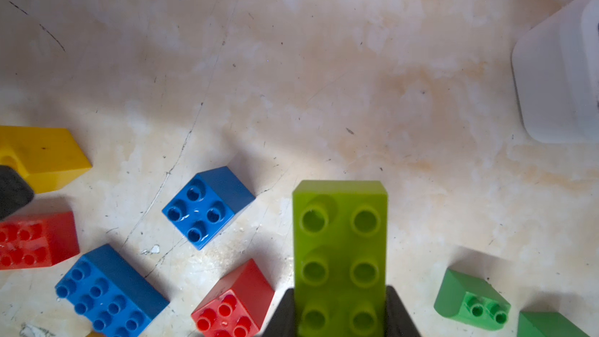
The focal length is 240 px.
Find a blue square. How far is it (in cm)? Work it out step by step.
Location: (204, 207)
Opposite edges: (188, 183), (228, 224)
Size in pixels = sqrt((228 - 188)^2 + (224 - 183)^2) = 57 px
Physical size ≈ 3.1 cm
Distance = focal length * physical size / size in pixels = 240 * 3.1 / 57 = 13.1 cm
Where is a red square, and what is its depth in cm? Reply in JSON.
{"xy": [229, 316], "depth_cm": 14.6}
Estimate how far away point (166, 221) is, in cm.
18.3
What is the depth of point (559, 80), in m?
0.138
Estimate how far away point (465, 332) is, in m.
0.191
